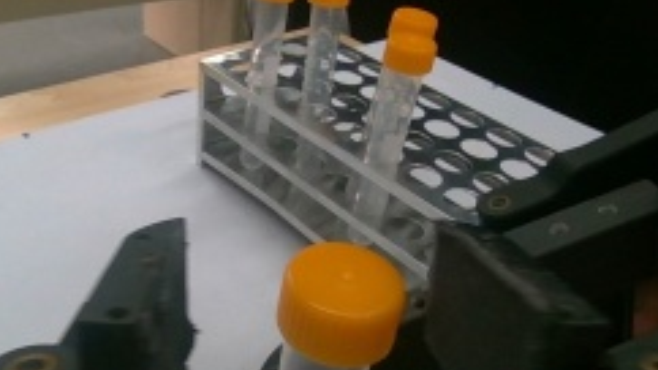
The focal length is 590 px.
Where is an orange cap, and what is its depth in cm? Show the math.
Location: (343, 289)
Endpoints: (280, 290), (399, 319)
Size in the image = sqrt((399 - 280)**2 + (319 - 290)**2) = 122 px
Physical size ~ 2.0 cm
Depth = focal length * physical size / size in the image = 590 * 2.0 / 122 = 9.7 cm
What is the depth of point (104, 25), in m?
2.383
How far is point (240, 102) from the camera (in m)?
0.372
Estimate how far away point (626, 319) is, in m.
0.147
